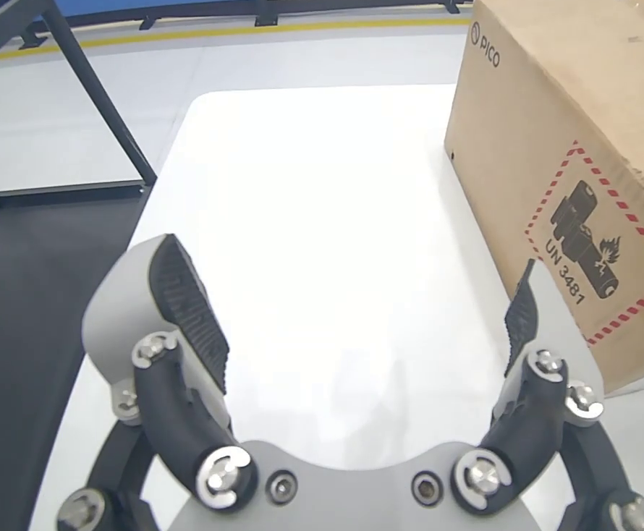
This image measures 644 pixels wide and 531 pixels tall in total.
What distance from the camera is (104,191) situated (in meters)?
0.686

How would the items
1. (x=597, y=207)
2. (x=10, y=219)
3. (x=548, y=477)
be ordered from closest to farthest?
(x=597, y=207) < (x=548, y=477) < (x=10, y=219)

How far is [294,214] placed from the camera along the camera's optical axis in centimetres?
36.6

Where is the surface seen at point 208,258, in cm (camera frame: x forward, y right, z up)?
(34.6, -11.0, 0.7)

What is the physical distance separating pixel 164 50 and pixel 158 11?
317 millimetres

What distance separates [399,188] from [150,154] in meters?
1.340

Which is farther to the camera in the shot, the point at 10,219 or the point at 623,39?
the point at 10,219

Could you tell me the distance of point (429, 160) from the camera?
392 mm

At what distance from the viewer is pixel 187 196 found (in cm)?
39.4

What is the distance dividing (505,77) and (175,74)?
1948 millimetres

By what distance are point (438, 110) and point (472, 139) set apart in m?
0.159

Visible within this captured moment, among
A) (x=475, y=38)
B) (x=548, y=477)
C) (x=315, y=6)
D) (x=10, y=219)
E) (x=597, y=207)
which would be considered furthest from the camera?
(x=315, y=6)

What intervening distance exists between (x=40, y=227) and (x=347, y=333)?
26.26 inches

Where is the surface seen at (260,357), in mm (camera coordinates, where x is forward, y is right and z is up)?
(287, -49, -73)

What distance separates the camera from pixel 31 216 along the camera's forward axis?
67.8 cm

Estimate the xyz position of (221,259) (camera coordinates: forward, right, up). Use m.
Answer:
(0.343, -0.097, 0.006)

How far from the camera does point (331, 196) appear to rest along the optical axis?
14.77 inches

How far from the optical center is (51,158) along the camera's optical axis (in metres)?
1.423

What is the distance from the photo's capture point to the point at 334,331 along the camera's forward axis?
292 millimetres

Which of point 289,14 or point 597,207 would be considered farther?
point 289,14

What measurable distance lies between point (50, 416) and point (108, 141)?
4.419 feet

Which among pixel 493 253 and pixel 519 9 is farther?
pixel 493 253

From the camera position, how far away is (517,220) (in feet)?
0.843
